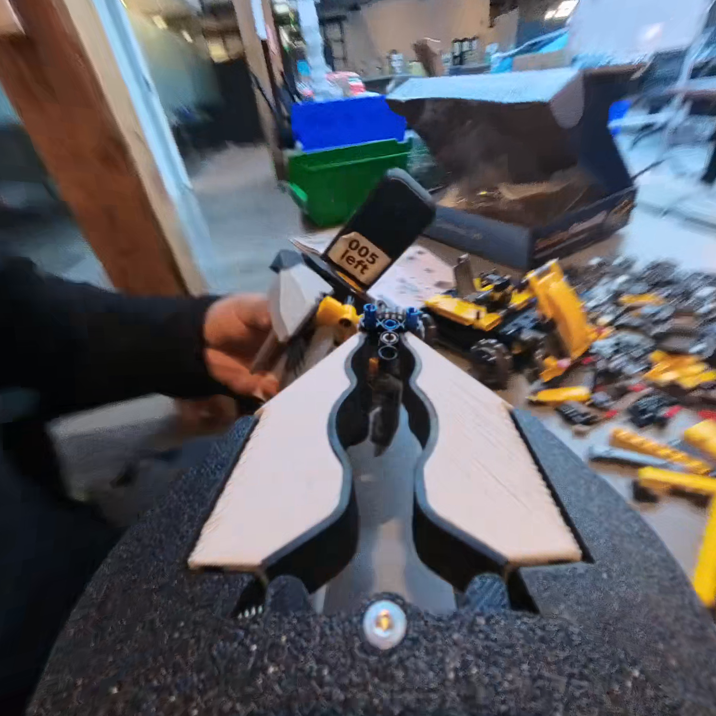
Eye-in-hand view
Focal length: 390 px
The distance between the lens and pixel (671, 119) is 290.1 cm.
The distance between the lens and pixel (256, 596) is 6.0 cm.
The distance between the lens and pixel (281, 106) is 446.5 cm.
The distance between the lens and pixel (542, 428) is 8.8 cm.
The distance between the lens and pixel (81, 344) is 36.8 cm.
The distance between the lens and pixel (443, 193) is 63.0 cm.
As far as I can tell, pixel (4, 239) is 327.0 cm from the camera.
